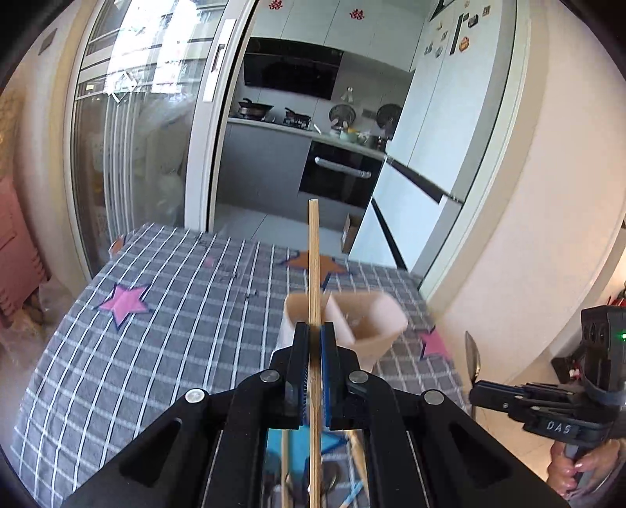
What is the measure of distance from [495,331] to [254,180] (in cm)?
196.5

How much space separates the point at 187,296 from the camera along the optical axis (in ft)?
1.307

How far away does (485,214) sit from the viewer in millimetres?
448

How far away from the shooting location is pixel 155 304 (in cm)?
35.7

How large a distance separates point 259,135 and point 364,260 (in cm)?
130.9

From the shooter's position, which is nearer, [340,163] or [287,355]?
[287,355]

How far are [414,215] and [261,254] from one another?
1.807 ft

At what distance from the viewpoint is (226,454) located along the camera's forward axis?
1.68 inches

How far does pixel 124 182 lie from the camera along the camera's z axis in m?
0.535

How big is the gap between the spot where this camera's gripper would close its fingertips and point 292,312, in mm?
144

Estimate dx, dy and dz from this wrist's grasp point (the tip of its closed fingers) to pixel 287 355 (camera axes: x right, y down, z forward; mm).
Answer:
(-11, 1, -36)

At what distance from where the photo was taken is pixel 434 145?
2.325ft

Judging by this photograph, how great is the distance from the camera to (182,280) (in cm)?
42.3

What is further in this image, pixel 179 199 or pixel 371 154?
pixel 371 154

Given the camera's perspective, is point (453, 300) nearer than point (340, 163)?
Yes

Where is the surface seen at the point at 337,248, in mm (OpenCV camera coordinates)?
(167, -147, 1896)

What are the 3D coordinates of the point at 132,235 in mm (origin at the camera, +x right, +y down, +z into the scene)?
(-470, -82, 486)

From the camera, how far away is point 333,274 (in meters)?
0.583

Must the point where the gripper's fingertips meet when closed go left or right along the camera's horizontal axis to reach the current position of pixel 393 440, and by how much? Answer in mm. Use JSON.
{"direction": "right", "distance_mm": 20}

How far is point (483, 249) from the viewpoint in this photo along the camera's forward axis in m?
0.499

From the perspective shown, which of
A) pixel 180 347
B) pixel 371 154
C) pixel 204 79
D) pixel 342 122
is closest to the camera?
pixel 180 347

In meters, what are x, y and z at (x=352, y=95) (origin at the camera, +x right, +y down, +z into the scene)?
(0.353, -1.649, 1.869)

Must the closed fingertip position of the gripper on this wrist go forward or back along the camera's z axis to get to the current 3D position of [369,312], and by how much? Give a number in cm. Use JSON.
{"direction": "forward", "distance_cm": 21.3}

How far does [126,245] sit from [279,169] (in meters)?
1.602

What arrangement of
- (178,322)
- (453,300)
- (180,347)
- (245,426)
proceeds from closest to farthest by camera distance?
(245,426)
(180,347)
(178,322)
(453,300)

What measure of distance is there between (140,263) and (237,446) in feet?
1.703

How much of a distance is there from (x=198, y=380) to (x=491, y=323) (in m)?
0.612
